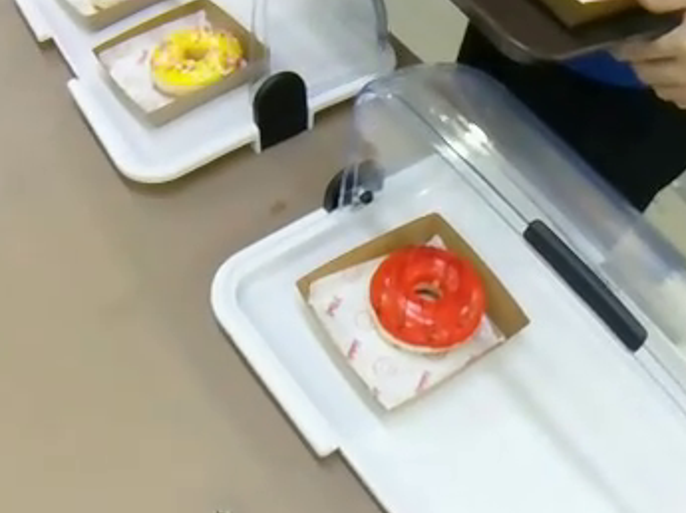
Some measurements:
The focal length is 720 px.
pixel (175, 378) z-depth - 54.8 cm.
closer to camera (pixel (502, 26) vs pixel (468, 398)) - Pixel (502, 26).
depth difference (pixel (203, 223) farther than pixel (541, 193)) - 19.6 cm.
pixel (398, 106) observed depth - 48.3 cm.
